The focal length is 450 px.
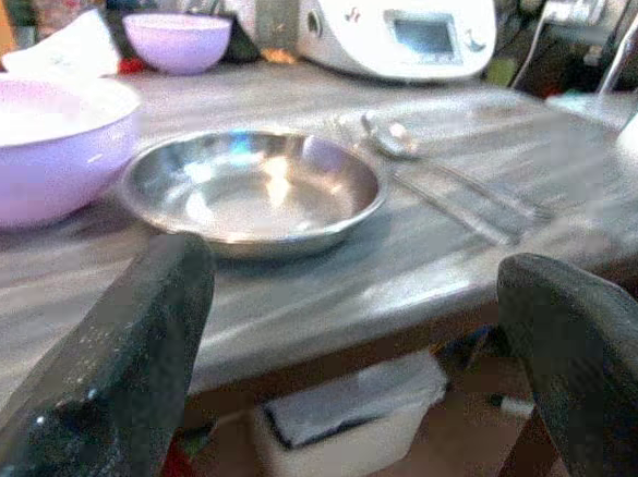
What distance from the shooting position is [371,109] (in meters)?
0.525

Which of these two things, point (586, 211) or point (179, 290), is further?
point (586, 211)

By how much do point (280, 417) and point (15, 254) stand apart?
0.557 metres

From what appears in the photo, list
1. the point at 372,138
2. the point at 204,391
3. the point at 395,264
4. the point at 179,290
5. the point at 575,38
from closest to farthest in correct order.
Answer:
the point at 179,290 → the point at 204,391 → the point at 395,264 → the point at 372,138 → the point at 575,38

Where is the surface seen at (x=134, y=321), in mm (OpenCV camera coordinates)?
(-27, 12, 65)

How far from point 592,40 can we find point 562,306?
3.034 ft

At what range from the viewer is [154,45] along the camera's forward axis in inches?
22.60

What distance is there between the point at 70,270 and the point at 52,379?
0.199 m

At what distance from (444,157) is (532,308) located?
33.9cm

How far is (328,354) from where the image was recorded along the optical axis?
21.9cm

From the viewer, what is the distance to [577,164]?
41.1 cm

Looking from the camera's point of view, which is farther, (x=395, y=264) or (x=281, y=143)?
(x=281, y=143)

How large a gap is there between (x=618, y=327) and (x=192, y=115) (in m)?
0.457

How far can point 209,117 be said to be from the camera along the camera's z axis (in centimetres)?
46.2

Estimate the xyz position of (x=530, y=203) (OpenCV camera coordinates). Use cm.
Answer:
(16.2, -2.7, 33.5)

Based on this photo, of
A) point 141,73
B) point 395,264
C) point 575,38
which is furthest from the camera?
point 575,38

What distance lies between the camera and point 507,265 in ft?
0.320

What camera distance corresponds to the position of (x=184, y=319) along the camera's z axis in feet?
0.268

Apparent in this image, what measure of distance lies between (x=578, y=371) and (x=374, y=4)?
66.1 cm

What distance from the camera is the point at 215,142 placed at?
0.320m

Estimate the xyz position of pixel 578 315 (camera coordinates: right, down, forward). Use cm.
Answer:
(4.2, 1.3, 7.1)

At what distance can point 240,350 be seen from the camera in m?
0.198

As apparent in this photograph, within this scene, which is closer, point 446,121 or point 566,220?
point 566,220
